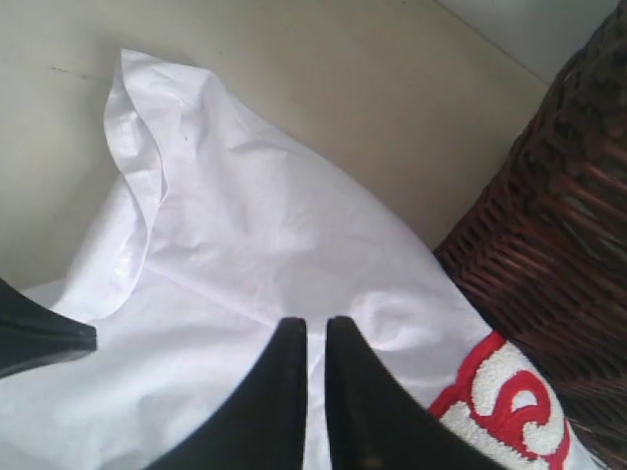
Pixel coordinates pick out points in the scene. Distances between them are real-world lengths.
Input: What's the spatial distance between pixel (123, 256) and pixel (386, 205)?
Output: I get 22.5 centimetres.
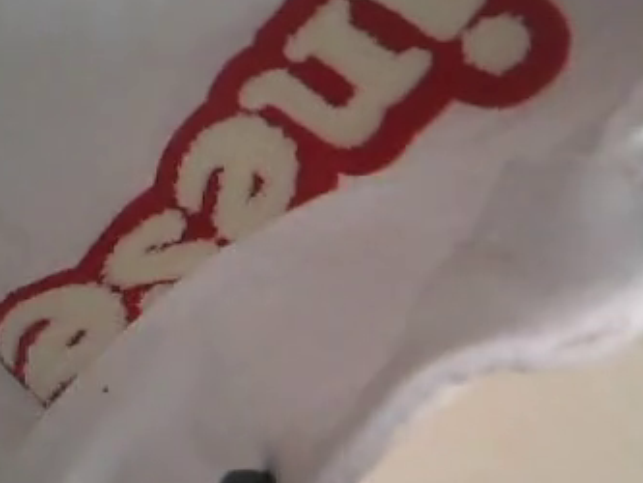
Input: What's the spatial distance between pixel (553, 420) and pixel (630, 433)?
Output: I get 2.2 centimetres.
